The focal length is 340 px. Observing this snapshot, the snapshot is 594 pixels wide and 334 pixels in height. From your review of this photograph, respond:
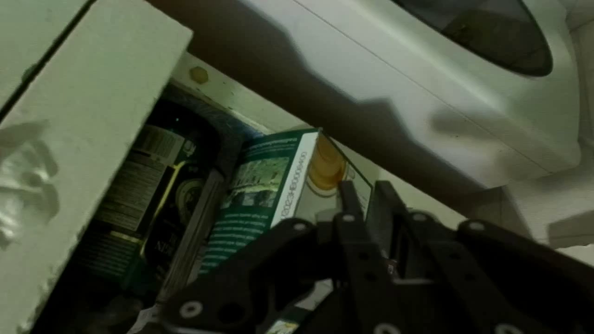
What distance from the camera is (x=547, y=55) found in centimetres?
37.6

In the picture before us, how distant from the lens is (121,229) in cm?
18.6

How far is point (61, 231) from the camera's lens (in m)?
0.138

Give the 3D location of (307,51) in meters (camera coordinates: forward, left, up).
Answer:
(0.290, -0.007, 0.099)

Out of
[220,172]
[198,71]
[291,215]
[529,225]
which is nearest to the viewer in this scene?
[291,215]

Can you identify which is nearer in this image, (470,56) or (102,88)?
(102,88)

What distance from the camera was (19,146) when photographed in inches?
5.40

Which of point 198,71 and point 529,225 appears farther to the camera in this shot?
point 529,225

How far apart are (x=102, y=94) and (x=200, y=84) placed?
0.062m

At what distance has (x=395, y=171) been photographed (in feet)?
1.418

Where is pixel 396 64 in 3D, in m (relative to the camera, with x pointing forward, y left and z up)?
(0.278, -0.079, 0.085)

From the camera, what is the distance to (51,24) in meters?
0.155

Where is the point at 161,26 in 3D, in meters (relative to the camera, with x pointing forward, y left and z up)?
(0.183, 0.074, 0.076)

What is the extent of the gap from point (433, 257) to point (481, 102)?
0.239 meters

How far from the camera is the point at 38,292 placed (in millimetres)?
129

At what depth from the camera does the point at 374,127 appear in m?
0.359

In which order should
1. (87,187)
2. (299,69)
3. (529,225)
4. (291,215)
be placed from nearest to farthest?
(87,187)
(291,215)
(299,69)
(529,225)

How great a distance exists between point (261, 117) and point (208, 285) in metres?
0.152

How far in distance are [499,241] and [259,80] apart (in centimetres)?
27.7

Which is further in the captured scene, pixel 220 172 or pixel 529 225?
pixel 529 225

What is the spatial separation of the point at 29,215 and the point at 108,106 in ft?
0.186

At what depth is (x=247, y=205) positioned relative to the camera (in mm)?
194

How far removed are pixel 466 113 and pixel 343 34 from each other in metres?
0.134
